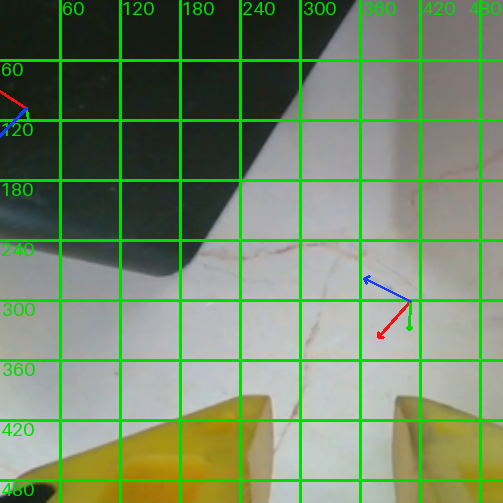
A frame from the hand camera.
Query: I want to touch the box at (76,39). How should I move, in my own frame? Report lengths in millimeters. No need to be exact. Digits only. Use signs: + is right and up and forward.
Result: -41, 56, 25
